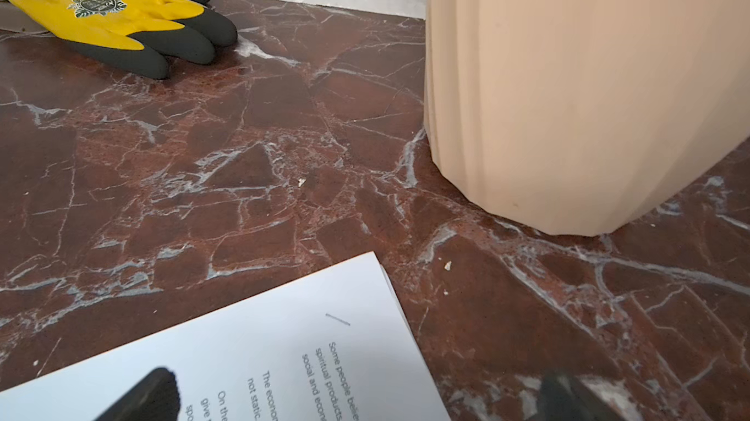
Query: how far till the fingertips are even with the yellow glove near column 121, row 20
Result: about 11.2 inches
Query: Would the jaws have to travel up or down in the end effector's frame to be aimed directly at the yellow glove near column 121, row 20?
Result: up
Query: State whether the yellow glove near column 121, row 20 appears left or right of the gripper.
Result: left
